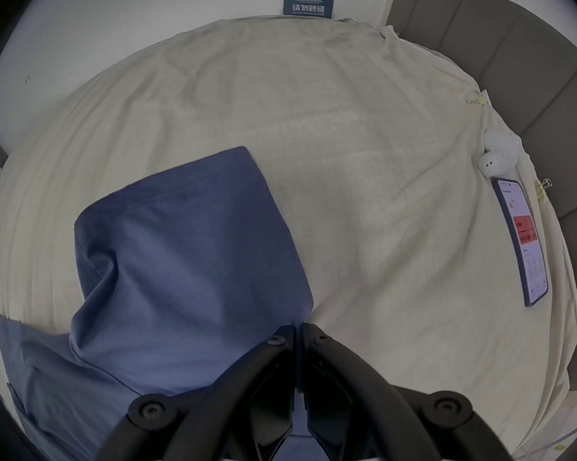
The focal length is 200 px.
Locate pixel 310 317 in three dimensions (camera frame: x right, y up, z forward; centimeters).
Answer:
(1.3, -5.3, 11.7)

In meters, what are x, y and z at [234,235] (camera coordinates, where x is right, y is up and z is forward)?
(-0.036, -0.003, 0.136)

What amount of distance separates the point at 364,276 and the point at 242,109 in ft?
0.63

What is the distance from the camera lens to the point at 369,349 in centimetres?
10.9

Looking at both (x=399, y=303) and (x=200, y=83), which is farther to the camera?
(x=200, y=83)

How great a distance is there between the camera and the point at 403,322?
0.11 metres

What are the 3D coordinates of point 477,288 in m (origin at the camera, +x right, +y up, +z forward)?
(0.162, -0.049, 0.120)

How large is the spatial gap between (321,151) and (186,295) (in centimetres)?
15.1

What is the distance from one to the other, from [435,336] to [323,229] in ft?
0.38

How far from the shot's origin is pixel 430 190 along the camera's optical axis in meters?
0.15

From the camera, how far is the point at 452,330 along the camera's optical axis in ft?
0.36

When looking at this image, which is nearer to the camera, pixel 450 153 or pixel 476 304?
pixel 476 304

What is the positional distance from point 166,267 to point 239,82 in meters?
0.23

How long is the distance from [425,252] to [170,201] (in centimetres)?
20.4

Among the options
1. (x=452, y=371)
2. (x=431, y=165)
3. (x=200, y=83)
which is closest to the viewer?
(x=452, y=371)

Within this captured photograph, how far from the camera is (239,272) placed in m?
0.13

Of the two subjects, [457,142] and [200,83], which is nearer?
[457,142]

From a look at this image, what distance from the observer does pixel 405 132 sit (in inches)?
6.88

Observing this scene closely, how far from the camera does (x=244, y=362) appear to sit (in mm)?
67

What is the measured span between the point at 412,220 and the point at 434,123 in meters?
0.15

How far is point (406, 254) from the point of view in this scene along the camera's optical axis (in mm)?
130

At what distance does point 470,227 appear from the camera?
0.452 feet

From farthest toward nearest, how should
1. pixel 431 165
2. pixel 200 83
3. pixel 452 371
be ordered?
pixel 200 83, pixel 431 165, pixel 452 371
